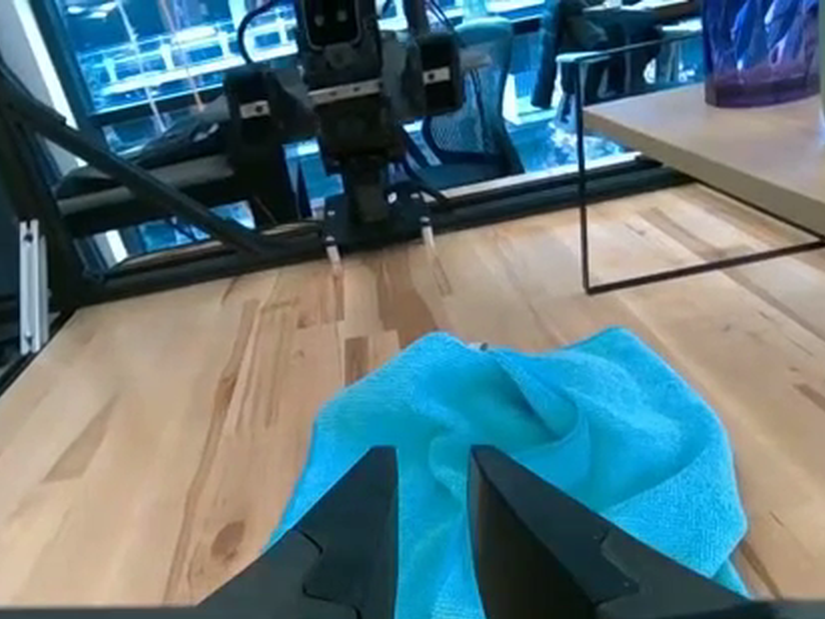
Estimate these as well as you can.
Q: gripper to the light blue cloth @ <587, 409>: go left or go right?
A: right
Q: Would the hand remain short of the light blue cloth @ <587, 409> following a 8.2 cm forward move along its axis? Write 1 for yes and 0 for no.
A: 1
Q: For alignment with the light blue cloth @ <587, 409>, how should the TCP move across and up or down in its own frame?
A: 9.1 cm to the right / 7.8 cm down
